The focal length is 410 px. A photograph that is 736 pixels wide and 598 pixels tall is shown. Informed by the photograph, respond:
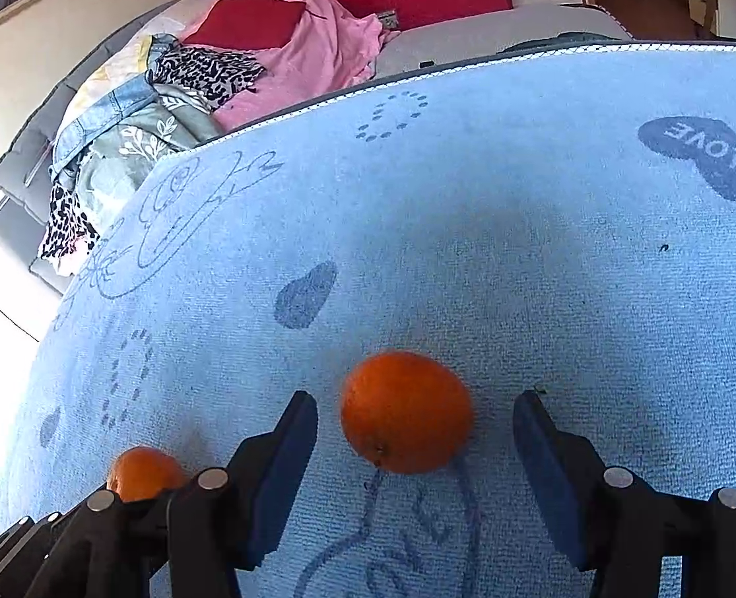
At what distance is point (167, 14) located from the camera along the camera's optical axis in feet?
4.769

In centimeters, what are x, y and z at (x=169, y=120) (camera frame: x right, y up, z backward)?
(-49.2, 42.7, -83.7)

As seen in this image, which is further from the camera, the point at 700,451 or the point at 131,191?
the point at 131,191

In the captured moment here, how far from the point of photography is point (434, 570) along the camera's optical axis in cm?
10.1

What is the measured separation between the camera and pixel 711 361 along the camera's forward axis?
3.80 inches

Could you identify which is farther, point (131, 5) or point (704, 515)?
point (131, 5)

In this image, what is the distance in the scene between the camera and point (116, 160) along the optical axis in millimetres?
779

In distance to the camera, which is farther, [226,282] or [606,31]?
[606,31]

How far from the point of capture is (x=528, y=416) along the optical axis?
0.098 meters

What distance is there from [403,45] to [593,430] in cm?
188.4

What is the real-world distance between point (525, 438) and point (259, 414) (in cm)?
10.8

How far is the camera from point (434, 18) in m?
2.282

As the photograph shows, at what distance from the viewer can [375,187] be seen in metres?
0.222

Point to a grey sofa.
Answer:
(20, 154)

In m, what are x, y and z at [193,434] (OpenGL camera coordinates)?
(-0.081, -0.061, -0.167)

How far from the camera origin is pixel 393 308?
16.6 cm

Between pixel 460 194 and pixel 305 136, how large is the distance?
169 millimetres

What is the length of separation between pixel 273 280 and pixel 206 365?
0.183 ft
